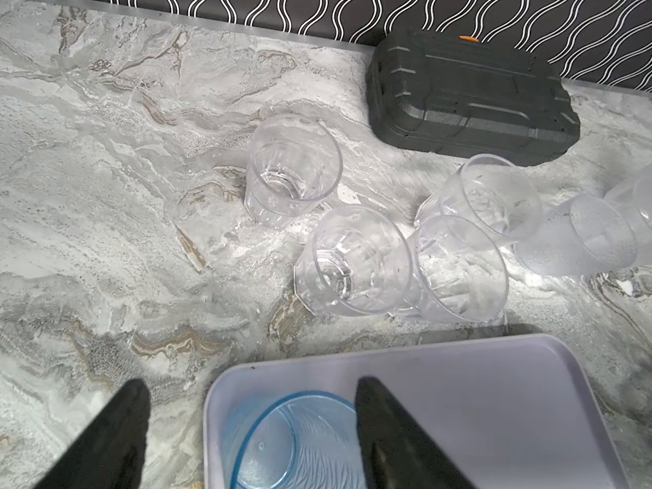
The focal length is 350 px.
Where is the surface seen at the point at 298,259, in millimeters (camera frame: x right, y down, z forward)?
(-30, 13, 356)

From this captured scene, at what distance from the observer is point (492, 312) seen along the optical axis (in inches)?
16.23

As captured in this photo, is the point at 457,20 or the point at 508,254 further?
the point at 457,20

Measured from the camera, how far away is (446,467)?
0.074m

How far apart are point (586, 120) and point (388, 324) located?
0.477 metres

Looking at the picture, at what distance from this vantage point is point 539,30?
0.571 meters

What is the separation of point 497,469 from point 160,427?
0.297 meters

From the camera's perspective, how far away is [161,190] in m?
0.326

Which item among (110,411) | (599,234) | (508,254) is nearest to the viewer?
(110,411)

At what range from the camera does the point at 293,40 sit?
1.496 ft

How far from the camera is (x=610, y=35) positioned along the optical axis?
606mm

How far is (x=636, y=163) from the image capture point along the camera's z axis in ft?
1.986

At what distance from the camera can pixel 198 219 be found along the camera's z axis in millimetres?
332

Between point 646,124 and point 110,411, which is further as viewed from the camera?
point 646,124

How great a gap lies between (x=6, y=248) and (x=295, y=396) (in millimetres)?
281

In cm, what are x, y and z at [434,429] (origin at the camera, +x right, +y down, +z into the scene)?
(9.1, 15.3, 35.7)

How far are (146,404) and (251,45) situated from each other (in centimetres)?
44.5

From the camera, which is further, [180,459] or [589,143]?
[589,143]

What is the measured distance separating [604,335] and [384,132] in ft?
1.052

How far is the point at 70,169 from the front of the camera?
29.6 cm

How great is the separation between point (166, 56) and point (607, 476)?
606 mm

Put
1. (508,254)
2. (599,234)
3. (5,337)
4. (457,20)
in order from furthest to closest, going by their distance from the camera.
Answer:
1. (457,20)
2. (508,254)
3. (599,234)
4. (5,337)

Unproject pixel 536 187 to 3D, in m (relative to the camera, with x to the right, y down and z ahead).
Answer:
(0.270, -0.075, 0.518)
